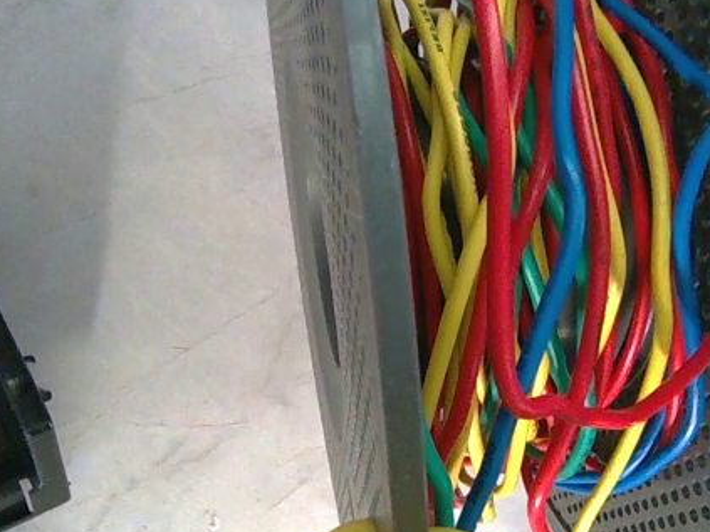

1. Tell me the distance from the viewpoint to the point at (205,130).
~367 mm
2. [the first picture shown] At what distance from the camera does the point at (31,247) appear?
~316 mm
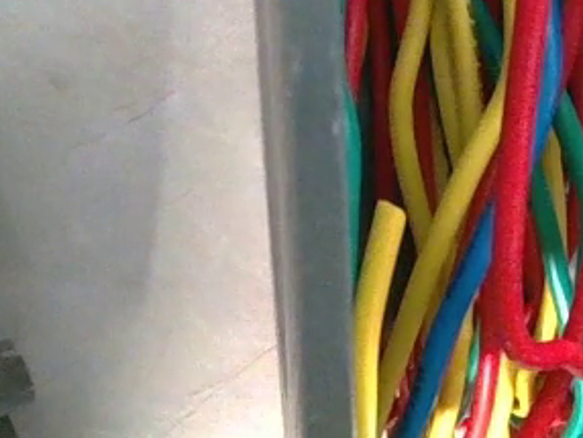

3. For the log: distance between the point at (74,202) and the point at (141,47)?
~51 mm
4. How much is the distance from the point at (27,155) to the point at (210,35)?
~66 mm
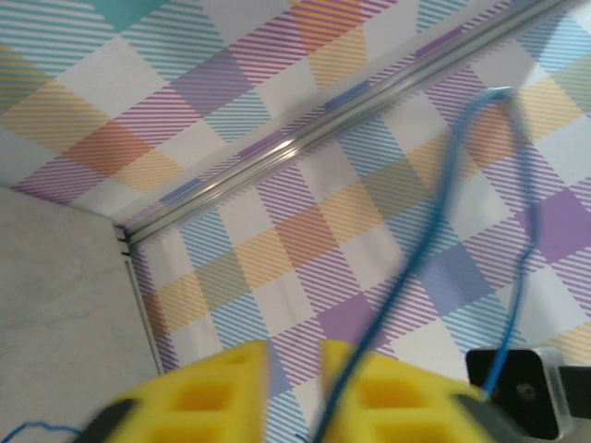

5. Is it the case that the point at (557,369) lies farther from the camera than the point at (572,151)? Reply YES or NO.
NO
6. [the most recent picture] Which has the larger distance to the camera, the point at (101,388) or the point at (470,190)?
the point at (470,190)
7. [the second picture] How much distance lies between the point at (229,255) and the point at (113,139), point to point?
~49 mm
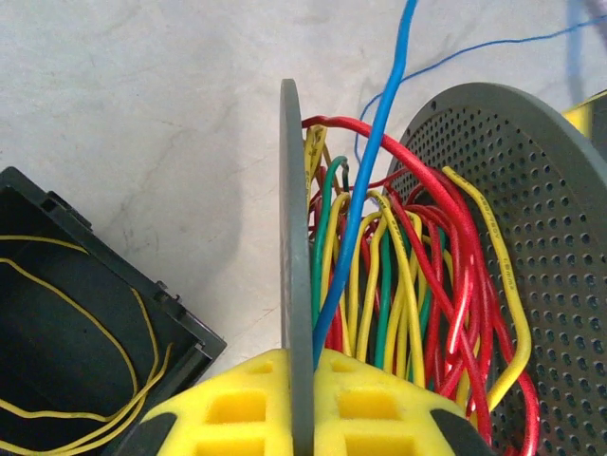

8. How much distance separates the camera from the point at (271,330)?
~320 mm
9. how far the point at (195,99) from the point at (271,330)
~224 mm
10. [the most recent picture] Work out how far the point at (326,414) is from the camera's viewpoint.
~62 mm
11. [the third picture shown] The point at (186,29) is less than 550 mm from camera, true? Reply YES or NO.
YES
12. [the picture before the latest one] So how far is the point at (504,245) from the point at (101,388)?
~603 mm
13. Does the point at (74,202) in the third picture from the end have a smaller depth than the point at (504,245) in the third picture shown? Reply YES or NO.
YES
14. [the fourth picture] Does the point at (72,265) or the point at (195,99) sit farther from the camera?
the point at (195,99)
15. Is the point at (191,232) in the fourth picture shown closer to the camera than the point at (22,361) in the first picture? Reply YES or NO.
NO
